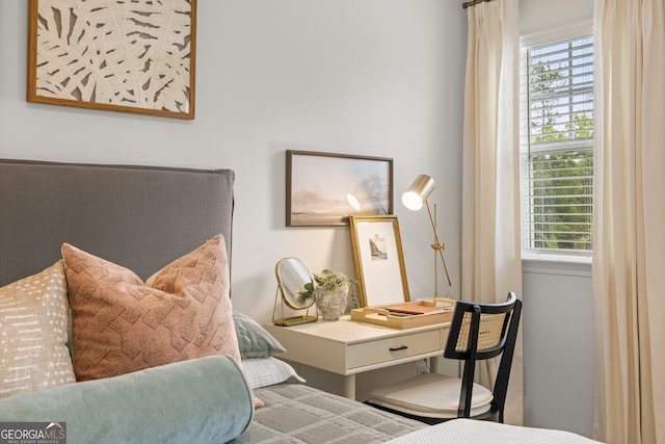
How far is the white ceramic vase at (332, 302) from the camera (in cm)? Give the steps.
Opposite edges: (337, 287), (337, 320)
True size ≈ 15.2 cm
Size in the image = 320 - 287 = 33 px
Focal length ≈ 590 px
Depth = focal length · true size / size in the image = 590 · 15.2 / 33 = 271.8 cm
